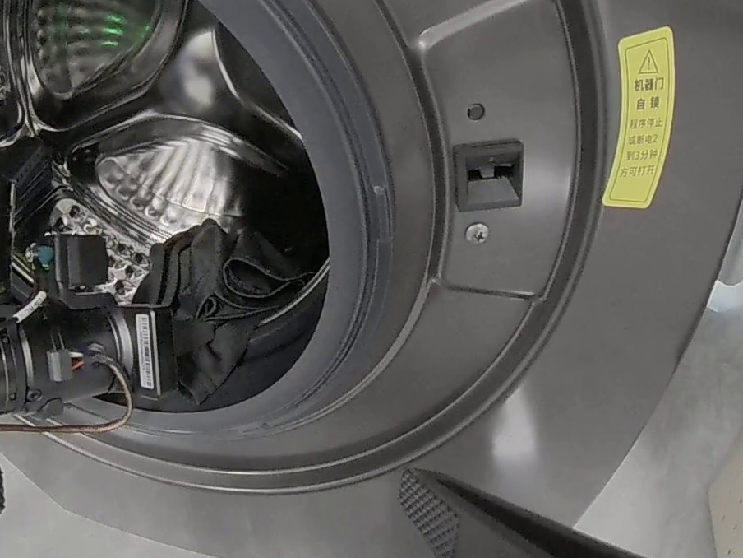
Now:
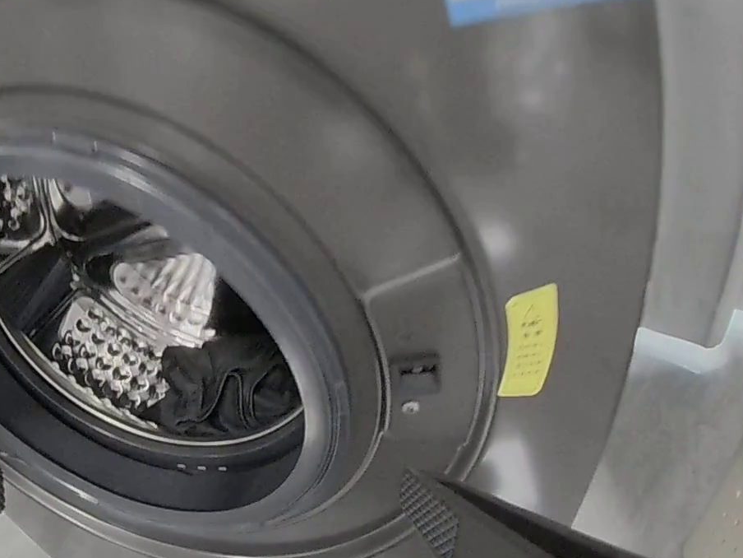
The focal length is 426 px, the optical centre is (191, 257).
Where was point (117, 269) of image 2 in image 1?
[101, 165]
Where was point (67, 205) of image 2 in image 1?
[46, 92]
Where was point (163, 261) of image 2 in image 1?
[153, 151]
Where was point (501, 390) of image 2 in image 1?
[607, 196]
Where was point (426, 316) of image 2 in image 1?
[505, 77]
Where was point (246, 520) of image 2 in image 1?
[247, 420]
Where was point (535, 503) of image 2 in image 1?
[612, 394]
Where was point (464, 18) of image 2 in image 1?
out of view
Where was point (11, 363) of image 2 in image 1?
out of view
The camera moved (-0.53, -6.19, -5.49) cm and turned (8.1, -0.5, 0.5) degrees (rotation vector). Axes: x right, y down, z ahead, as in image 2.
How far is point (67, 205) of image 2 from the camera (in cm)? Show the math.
In image 1: (46, 92)
Lens distortion: too large to triangulate
Estimated depth ≈ 58.9 cm
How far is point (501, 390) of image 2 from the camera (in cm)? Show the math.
In image 1: (607, 196)
Lens distortion: too large to triangulate
Estimated depth ≈ 15.6 cm
